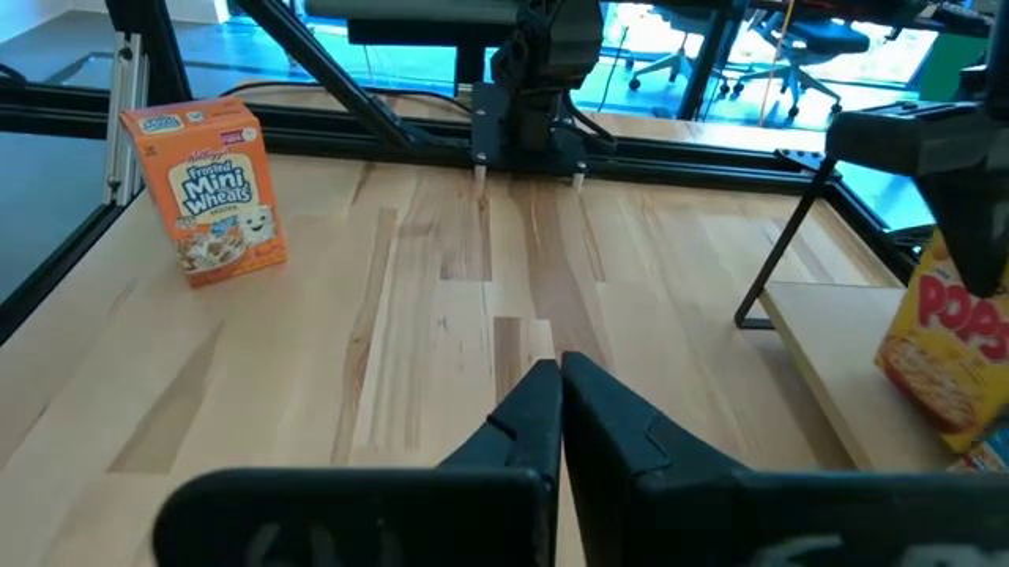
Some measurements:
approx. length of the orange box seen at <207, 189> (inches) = 4.9
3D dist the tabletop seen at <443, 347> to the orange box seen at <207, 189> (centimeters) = 19.2
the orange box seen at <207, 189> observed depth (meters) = 0.341
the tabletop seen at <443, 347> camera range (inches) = 14.5
